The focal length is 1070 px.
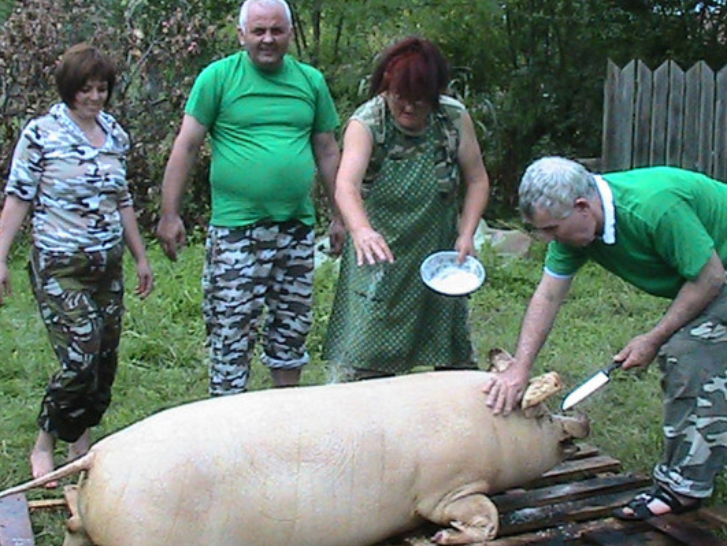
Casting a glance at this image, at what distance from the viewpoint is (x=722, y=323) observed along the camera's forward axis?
364 cm

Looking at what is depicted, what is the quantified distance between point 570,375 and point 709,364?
2093 mm

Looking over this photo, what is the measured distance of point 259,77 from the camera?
4.25 meters

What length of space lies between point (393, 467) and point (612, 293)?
15.2 feet

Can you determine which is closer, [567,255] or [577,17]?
[567,255]

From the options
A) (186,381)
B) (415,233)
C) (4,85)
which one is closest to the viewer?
(415,233)

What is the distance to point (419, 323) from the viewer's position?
4224mm

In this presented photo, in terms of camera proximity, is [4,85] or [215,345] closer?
[215,345]

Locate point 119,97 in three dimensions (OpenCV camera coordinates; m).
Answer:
(-2.20, -1.58, 9.76)

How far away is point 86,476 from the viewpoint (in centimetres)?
321

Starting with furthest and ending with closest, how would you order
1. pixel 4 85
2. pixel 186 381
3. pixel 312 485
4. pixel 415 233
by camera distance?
pixel 4 85, pixel 186 381, pixel 415 233, pixel 312 485

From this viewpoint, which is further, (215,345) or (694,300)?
(215,345)

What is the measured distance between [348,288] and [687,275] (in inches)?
54.5

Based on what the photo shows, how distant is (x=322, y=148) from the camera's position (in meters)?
4.53

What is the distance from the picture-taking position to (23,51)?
9.33 metres

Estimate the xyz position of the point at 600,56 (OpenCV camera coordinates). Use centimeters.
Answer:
(238, -218, 1071)

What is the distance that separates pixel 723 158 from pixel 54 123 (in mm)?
6799

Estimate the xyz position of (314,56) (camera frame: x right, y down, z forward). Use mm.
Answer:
(-450, -1981, 9835)

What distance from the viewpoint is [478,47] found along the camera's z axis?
1082 centimetres

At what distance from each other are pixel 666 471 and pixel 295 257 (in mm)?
1672

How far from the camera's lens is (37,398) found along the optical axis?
541cm

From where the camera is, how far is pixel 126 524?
3.05 m

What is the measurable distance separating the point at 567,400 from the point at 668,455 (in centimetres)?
45
